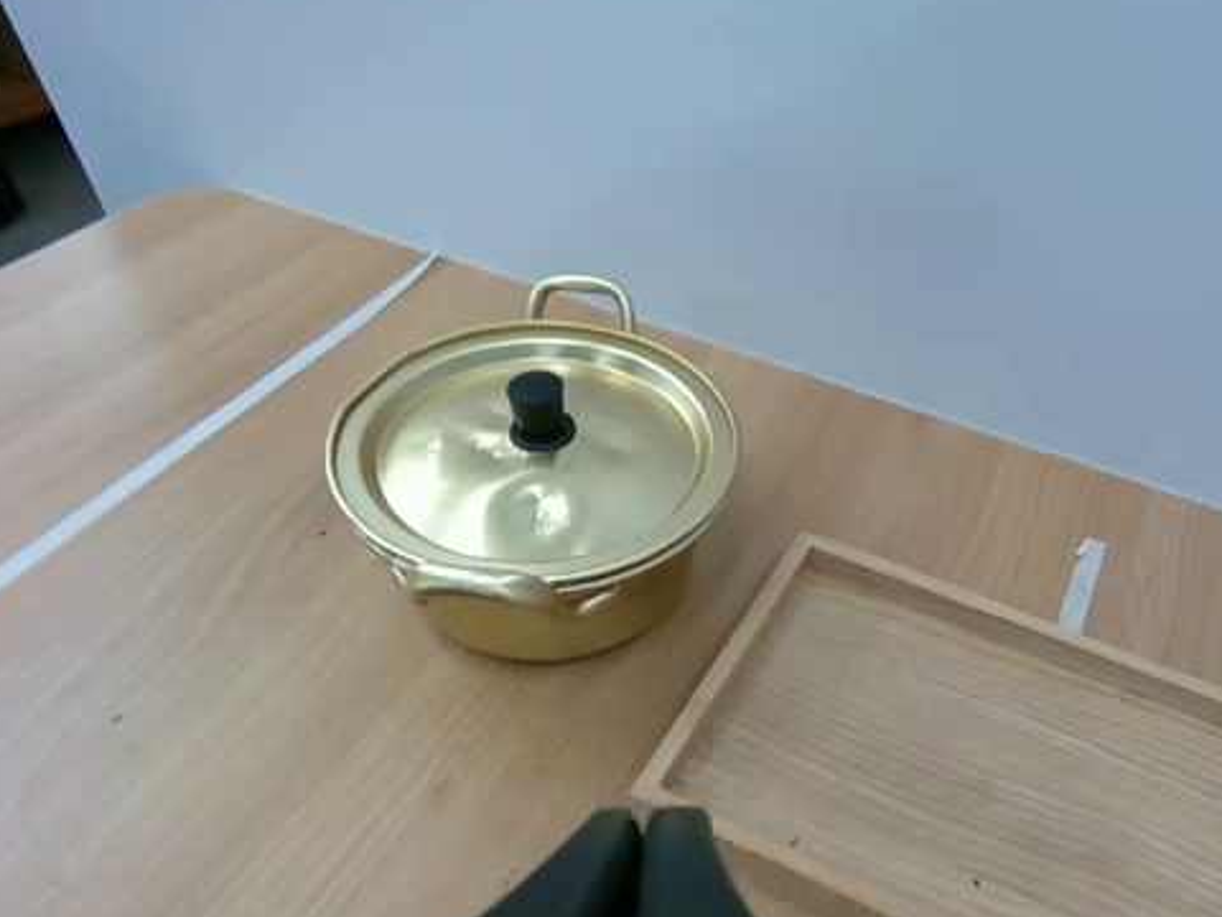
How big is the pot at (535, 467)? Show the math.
Real size ≈ 16.6 cm
Opposite edges: (438, 342), (662, 612)
Size in the image = √((662 - 438)² + (612 - 342)²) = 351 px
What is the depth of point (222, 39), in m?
0.607
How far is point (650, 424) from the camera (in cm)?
43.6
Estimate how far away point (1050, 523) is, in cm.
51.7
